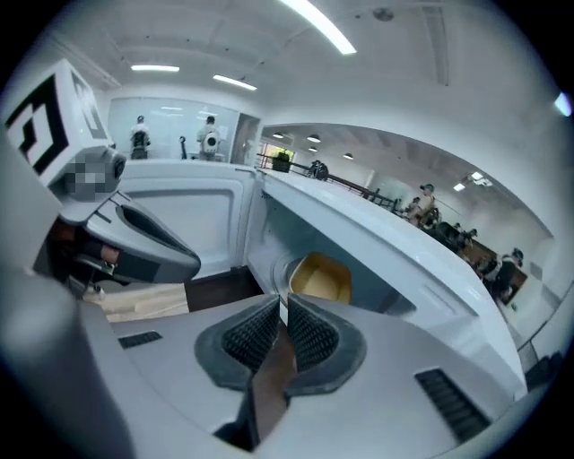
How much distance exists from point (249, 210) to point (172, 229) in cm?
15.1

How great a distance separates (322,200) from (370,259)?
0.079 m

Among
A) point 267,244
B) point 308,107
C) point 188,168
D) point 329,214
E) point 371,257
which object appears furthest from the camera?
point 308,107

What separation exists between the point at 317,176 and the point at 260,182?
2.058 metres

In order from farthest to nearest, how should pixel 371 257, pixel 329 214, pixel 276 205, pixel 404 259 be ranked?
1. pixel 276 205
2. pixel 329 214
3. pixel 371 257
4. pixel 404 259

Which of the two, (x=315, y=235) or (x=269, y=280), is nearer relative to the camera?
(x=269, y=280)

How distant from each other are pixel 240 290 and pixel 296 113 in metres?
4.282

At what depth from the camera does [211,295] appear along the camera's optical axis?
10.19 inches

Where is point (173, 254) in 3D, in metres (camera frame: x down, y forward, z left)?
(0.022, 0.092, 0.093)

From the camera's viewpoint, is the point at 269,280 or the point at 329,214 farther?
the point at 269,280

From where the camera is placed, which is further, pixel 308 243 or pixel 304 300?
pixel 308 243

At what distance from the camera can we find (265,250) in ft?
1.179

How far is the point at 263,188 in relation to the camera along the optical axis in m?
0.237

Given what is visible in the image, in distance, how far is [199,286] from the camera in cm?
26.8

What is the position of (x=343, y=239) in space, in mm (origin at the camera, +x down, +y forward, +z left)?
(13, 128, -57)

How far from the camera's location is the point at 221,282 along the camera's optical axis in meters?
0.293

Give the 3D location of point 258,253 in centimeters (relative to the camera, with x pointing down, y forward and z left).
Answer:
(6.8, 34.3, 7.1)

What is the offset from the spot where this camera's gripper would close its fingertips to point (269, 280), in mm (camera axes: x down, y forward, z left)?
(68, 189, 31)

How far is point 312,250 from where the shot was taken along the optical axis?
1.411ft

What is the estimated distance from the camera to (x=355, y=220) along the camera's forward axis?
0.390 feet

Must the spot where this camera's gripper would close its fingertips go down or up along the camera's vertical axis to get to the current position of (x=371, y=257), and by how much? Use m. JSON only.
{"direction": "up", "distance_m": 0.026}

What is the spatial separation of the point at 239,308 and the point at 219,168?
20.1cm

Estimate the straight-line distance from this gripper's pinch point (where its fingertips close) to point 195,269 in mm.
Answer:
81

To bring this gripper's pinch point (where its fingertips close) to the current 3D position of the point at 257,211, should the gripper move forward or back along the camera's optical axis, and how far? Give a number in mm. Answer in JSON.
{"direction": "forward", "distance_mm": 165}

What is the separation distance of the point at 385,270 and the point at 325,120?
3.511 metres

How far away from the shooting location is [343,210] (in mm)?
134

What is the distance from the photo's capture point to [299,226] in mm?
429
